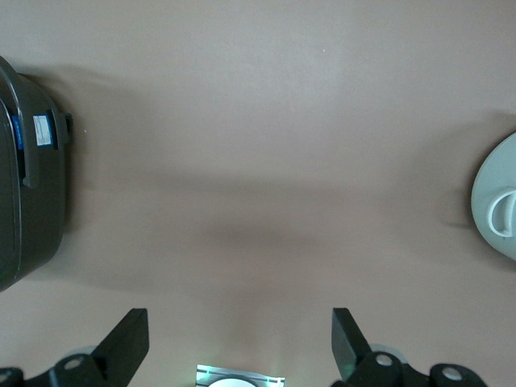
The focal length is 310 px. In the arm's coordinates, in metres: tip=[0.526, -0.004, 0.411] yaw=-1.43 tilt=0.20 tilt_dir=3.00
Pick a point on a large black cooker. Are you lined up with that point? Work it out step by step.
Large black cooker: at (28, 172)
Spot straight below the gripper: (267, 167)
Offset right in the picture ≈ -0.334 m
Offset up in the picture ≈ 0.023 m
Picture right, in the arm's axes = (cos(yaw), sin(yaw)) = (cos(-1.43), sin(-1.43)) = (0.140, -0.990)
Picture up, in the arm's axes = (-sin(yaw), cos(yaw)) = (0.990, 0.140)
Move = offset right · picture right + offset up · picture up = -0.334 · (0.140, -0.990) + 0.023 · (0.990, 0.140) = (-0.024, 0.334) m
Goal = tip + move = (0.526, -0.004) + (-0.024, 0.334) = (0.502, 0.330) m
Length of the move = √((-0.024)² + 0.334²) = 0.335 m
Lined up (within 0.02 m)? 0.335 ≥ 0.02, so no
